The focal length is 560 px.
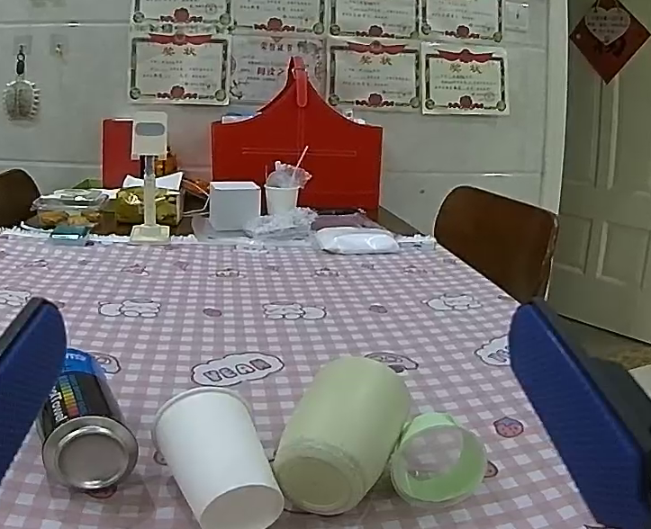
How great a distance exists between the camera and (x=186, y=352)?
574mm

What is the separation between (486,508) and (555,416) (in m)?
0.295

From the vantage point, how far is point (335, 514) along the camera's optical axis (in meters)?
0.351

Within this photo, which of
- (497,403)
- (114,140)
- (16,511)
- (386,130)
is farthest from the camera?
(386,130)

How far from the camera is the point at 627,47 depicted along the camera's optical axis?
2.040m

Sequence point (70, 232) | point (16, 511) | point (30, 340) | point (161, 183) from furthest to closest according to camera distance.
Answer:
point (161, 183) > point (70, 232) > point (16, 511) > point (30, 340)

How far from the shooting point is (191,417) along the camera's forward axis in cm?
34.7

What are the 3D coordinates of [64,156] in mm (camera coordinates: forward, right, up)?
(1394, -717, 274)

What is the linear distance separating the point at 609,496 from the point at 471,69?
1604 mm

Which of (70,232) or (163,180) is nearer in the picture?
(70,232)

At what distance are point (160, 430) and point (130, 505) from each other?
0.193 feet

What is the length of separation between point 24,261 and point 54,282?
11.6cm

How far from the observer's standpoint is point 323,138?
4.243 feet

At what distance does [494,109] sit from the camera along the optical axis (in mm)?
1566

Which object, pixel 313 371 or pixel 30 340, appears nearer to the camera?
pixel 30 340

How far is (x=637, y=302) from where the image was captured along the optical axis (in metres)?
2.233

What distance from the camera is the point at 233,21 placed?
4.490 ft

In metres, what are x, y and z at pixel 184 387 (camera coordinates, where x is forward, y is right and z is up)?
(0.503, -0.128, -0.118)

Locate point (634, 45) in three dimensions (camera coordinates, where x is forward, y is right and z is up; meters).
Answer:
(2.007, 1.362, 0.866)

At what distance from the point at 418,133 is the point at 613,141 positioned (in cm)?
123.0

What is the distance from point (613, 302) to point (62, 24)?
8.045ft

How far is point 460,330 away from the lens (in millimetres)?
664

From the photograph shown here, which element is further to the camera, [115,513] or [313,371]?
[313,371]
